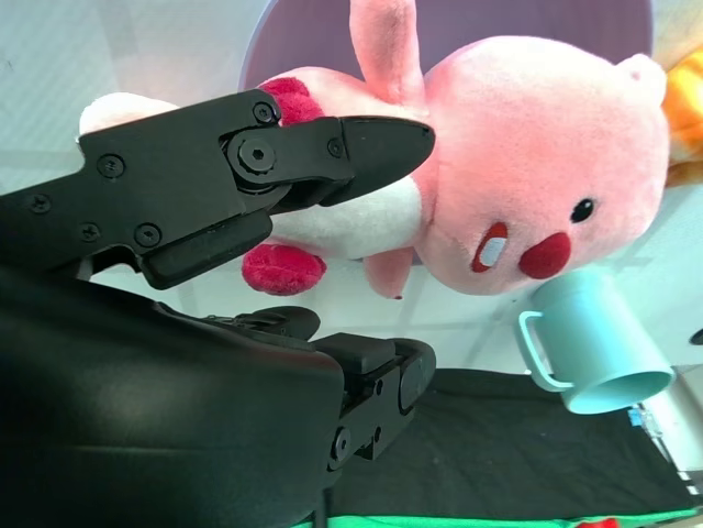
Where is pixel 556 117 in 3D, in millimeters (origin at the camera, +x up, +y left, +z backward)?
(50, -67, -142)

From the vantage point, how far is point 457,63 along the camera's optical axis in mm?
148

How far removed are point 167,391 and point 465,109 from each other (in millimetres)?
128

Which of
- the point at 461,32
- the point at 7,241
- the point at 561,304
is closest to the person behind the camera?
the point at 7,241

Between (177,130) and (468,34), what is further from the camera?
(468,34)

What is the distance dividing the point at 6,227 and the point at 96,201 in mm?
12

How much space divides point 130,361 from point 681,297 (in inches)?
18.65

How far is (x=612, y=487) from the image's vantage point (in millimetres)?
728

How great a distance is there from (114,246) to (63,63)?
0.175 m

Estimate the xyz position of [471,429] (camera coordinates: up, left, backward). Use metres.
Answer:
(-0.280, -0.202, -0.744)

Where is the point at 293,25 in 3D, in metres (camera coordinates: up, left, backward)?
(0.107, 0.027, -0.190)

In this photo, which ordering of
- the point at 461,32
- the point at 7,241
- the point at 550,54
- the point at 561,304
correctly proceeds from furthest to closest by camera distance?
the point at 561,304 → the point at 461,32 → the point at 550,54 → the point at 7,241

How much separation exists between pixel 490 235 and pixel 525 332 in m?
0.207

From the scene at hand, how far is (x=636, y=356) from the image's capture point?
0.994ft

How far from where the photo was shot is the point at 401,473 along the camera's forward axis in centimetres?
69.9

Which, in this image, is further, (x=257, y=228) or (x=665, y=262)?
(x=665, y=262)

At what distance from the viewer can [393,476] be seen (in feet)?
2.277

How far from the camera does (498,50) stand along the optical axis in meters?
0.143

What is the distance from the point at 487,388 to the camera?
768 millimetres

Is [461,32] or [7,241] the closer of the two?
[7,241]

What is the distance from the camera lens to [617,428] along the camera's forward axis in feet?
2.536

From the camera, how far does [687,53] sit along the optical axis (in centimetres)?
21.9

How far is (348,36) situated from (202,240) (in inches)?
6.09
